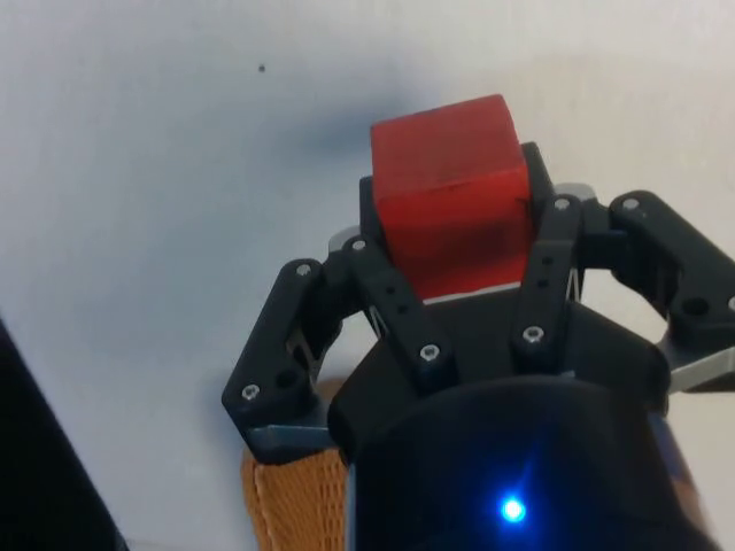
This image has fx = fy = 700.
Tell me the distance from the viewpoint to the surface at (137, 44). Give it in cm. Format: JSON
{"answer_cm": 29.4}
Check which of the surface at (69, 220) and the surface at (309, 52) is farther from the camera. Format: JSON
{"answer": "surface at (69, 220)"}
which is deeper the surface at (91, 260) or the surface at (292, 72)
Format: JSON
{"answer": "surface at (91, 260)"}
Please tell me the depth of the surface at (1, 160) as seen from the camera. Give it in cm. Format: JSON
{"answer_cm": 33.2}
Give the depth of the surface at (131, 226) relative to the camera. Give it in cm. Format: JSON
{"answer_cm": 35.8}
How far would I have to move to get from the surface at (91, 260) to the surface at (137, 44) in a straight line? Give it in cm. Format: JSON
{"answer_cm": 12.8}
